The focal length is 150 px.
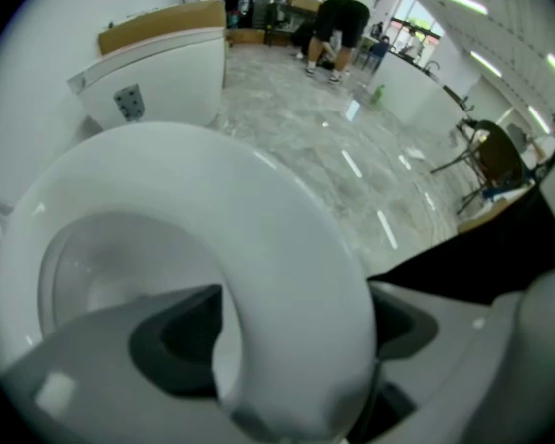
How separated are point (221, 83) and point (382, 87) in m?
1.571

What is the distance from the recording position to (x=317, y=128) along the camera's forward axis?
78.1cm

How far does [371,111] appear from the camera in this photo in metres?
1.025

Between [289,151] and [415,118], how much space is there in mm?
1575

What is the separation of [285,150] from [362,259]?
0.595 m

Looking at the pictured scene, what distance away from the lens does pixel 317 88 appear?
1.038 metres

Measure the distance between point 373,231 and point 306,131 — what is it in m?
0.640

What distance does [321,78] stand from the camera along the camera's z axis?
1175mm

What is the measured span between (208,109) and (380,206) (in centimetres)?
97.7

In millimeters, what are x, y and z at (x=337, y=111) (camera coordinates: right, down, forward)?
(436, -824, 902)

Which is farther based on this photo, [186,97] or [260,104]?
[260,104]

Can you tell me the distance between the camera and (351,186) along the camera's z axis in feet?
2.122

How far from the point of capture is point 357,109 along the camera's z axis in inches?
38.73

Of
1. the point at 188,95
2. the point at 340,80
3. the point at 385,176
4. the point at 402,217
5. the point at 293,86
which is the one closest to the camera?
the point at 188,95

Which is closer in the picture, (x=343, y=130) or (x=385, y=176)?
(x=385, y=176)

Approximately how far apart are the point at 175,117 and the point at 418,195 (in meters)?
1.388

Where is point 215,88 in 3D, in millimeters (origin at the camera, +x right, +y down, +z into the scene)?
(-304, -613, 529)

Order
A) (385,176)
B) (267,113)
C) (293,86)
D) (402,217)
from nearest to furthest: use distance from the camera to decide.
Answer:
(402,217) < (385,176) < (267,113) < (293,86)

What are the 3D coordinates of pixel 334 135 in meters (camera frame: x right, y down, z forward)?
(0.336, -0.517, 0.777)

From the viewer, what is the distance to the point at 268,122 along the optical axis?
74.7 cm

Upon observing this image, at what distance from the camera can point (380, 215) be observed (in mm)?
606

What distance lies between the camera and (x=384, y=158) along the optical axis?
0.764 metres

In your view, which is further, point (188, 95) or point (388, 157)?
point (388, 157)
